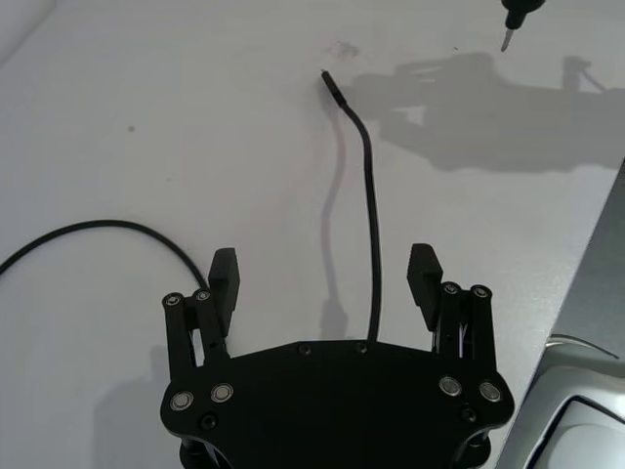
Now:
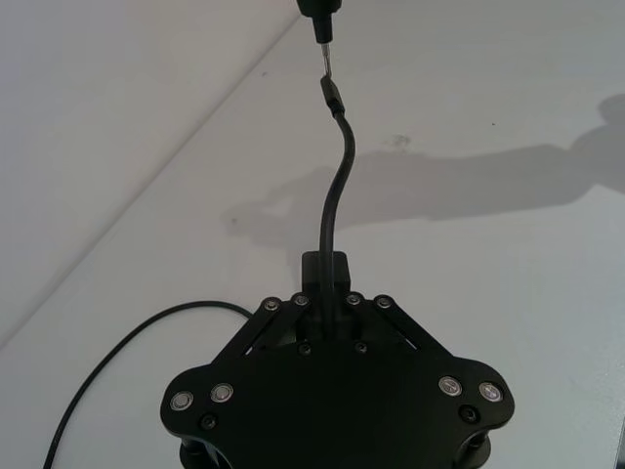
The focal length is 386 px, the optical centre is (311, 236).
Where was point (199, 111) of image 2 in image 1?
out of view
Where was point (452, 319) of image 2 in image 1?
[395, 279]
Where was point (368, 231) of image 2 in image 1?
[316, 161]
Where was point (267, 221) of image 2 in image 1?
[194, 131]
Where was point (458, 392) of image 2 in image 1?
on the gripper
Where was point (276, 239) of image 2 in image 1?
[205, 158]
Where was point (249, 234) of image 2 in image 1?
[171, 147]
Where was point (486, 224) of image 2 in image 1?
[448, 171]
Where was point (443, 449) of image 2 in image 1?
on the gripper
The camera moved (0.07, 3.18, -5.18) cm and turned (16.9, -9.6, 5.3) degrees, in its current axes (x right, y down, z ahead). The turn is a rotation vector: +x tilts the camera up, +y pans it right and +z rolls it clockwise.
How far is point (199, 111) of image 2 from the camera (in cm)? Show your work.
Match in image 1: out of view, so can't triangulate
Estimated depth ≈ 55.0 cm
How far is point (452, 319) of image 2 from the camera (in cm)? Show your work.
Match in image 1: (395, 279)
Lens distortion: small
Corrected for the turn = (395, 279) rotated by (-16.9, 9.6, -5.3) degrees = (486, 395)
Shift in y = 395 − 319 = 76 px
Pixels from centre = 395 − 236 = 159 px
Depth = (focal length × move down − pixels from centre × move ahead) ÷ shift = (386 × 3.18 − 159 × (-5.18)) ÷ 76 = (1227.48 − (-823.62)) ÷ 76 = 2051.1 ÷ 76 = 27.0 cm
